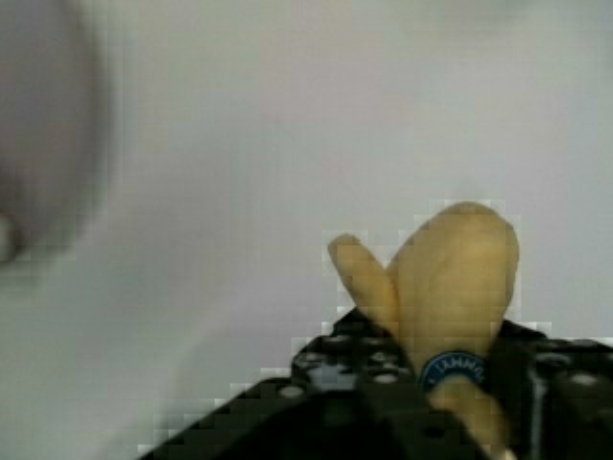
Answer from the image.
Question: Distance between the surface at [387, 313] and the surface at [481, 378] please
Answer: The straight-line distance between the surface at [387, 313] and the surface at [481, 378] is 30 mm.

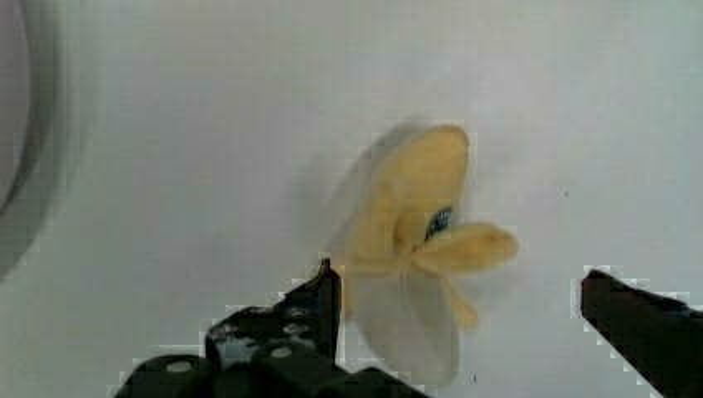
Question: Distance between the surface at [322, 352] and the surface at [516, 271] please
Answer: The straight-line distance between the surface at [322, 352] and the surface at [516, 271] is 148 mm.

